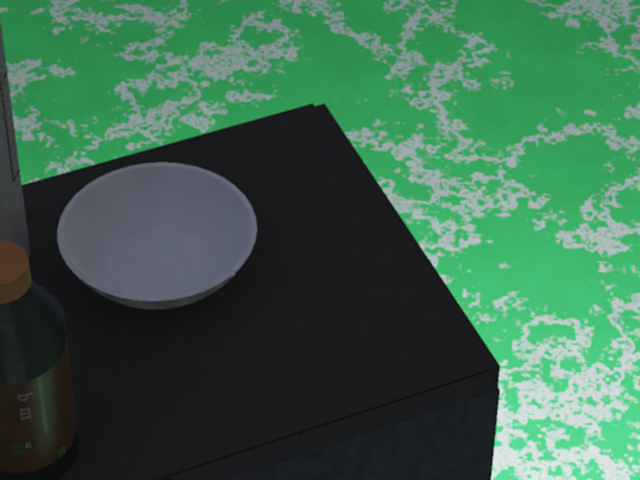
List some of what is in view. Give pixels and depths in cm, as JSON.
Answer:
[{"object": "bowl", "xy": [157, 234], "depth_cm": 121.1}]

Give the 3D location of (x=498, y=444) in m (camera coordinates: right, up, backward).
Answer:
(0.156, -0.179, -1.847)

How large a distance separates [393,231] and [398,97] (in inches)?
38.29

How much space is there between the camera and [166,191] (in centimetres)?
121.6

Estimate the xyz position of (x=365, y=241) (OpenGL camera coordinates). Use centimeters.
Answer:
(2.6, -0.1, -121.4)

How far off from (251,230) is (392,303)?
0.089 metres

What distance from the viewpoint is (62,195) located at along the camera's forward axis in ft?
4.069

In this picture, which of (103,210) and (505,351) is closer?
(103,210)

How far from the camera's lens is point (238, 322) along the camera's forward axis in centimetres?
116.8

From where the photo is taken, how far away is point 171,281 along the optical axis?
118.4 cm

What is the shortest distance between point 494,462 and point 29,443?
2.740ft

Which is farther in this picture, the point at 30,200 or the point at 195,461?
the point at 30,200

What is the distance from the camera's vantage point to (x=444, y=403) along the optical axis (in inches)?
44.33

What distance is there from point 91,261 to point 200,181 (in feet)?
0.260

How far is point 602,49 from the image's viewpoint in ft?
7.344

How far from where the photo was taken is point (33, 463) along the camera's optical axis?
3.505ft

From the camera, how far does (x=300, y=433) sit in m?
1.113

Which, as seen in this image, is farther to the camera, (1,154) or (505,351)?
(505,351)
